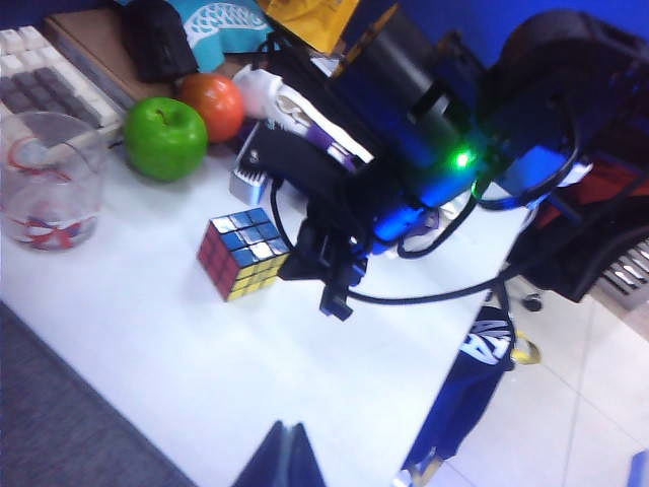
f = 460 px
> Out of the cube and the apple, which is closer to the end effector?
The cube is nearest.
